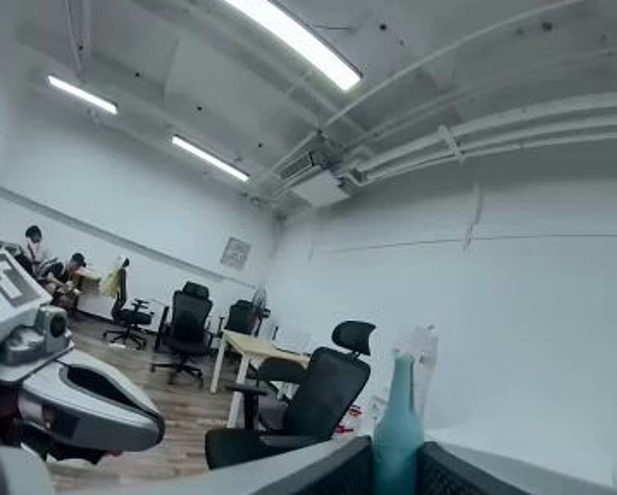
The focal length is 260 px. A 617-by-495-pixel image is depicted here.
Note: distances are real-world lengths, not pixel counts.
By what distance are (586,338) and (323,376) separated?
144.1 centimetres

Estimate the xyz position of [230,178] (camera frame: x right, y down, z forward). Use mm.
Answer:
(-1446, -1267, 5066)

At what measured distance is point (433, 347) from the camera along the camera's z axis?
1.532m

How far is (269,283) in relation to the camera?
5021 mm

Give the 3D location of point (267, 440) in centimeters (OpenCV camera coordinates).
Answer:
(-18.1, 63.8, 76.4)

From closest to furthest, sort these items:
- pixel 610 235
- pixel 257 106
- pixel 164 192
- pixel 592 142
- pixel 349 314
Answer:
1. pixel 610 235
2. pixel 592 142
3. pixel 349 314
4. pixel 257 106
5. pixel 164 192

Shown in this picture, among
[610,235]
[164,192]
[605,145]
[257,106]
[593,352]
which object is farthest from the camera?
[164,192]

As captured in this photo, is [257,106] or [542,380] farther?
[257,106]

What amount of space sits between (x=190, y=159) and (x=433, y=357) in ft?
16.454

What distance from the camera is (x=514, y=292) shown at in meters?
1.242

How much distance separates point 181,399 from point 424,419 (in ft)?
7.445

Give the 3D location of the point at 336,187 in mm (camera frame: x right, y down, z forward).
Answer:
(327, -741, 3282)

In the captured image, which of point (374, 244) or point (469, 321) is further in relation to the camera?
point (374, 244)

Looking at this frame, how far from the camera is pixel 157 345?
381.1 cm

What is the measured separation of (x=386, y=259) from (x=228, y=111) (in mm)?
2884

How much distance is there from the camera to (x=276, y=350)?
239.6cm

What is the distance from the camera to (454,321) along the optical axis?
60.09 inches

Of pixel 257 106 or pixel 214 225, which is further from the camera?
pixel 214 225

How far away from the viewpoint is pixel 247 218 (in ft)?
17.964

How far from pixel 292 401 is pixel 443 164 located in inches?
97.83

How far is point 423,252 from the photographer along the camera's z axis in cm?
208.3

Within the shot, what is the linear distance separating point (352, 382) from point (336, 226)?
2738 mm

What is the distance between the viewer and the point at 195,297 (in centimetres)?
335.7
